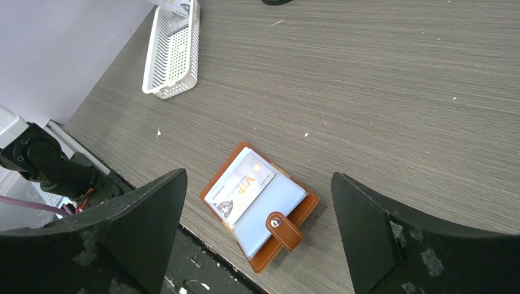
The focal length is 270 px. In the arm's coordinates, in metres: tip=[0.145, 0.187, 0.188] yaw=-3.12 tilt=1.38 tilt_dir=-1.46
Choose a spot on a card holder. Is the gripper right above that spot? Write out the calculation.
Card holder: at (282, 226)
Going straight down, the gripper lands at: (327, 231)
Error right in the picture ≈ -0.033 m
Error up in the picture ≈ -0.001 m
Picture right, in the arm's axes = (cos(yaw), sin(yaw)) = (cos(-3.12), sin(-3.12)) = (-1.000, -0.022)
Picture up, in the arm's axes = (-sin(yaw), cos(yaw)) = (0.022, -1.000)
Move = error right * picture right + error up * picture up = -0.033 * (-1.000, -0.022) + (-0.001) * (0.022, -1.000) = (0.033, 0.002) m
Target = tip + move = (0.145, 0.187) + (0.033, 0.002) = (0.178, 0.189) m
Length of the move = sqrt(0.033^2 + 0.002^2) = 0.033 m
Lined up (within 0.02 m)? 0.033 >= 0.02, so no
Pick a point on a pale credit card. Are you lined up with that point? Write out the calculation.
Pale credit card: at (241, 188)
Going straight down, the gripper lands at: (327, 231)
Error right in the picture ≈ -0.104 m
Error up in the picture ≈ 0.060 m
Picture right, in the arm's axes = (cos(yaw), sin(yaw)) = (cos(-3.12), sin(-3.12)) = (-1.000, -0.022)
Picture up, in the arm's axes = (-sin(yaw), cos(yaw)) = (0.022, -1.000)
Move = error right * picture right + error up * picture up = -0.104 * (-1.000, -0.022) + 0.060 * (0.022, -1.000) = (0.105, -0.058) m
Target = tip + move = (0.145, 0.187) + (0.105, -0.058) = (0.250, 0.129) m
Length of the move = sqrt(0.105^2 + (-0.058)^2) = 0.120 m
Lined up (within 0.02 m)? 0.120 >= 0.02, so no
